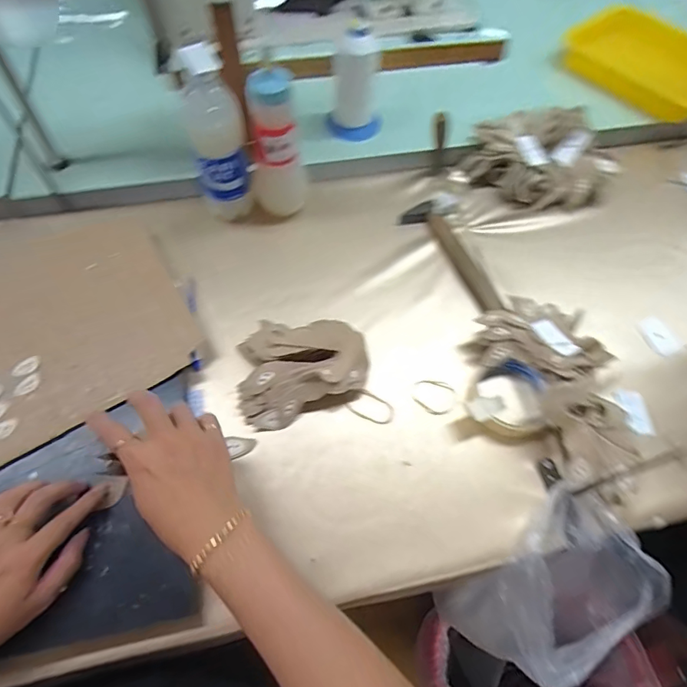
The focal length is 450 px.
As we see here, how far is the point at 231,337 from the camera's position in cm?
52.5

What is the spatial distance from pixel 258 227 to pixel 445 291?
10.44 inches

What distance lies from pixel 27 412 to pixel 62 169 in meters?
0.342

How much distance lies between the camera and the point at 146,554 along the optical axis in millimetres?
401

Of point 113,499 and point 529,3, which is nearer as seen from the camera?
point 113,499

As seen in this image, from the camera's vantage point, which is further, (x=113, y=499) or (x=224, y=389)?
(x=224, y=389)

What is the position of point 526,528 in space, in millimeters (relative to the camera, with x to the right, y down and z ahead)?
(178, 180, 437)

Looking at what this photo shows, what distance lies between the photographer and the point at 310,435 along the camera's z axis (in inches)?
18.74

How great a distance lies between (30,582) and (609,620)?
568mm

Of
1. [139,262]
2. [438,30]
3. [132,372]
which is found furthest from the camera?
[438,30]

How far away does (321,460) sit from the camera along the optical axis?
0.462 meters

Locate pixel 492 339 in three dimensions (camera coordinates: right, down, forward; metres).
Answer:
(0.168, -0.004, 0.506)

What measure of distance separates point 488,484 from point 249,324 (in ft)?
1.048

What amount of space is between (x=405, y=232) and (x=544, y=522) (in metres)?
0.389

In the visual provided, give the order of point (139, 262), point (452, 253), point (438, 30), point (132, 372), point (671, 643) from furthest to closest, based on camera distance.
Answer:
point (671, 643), point (438, 30), point (452, 253), point (139, 262), point (132, 372)

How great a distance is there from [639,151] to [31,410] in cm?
87.0

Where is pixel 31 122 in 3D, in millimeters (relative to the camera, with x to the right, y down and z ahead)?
(-385, -273, 555)

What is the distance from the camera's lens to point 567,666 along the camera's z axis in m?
0.493

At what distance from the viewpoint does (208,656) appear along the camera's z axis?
414 mm

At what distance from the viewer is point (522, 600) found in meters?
0.437

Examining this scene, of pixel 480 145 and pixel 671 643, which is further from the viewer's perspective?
pixel 671 643

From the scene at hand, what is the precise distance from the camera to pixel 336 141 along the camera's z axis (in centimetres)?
64.9

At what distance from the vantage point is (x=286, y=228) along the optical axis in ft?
2.022
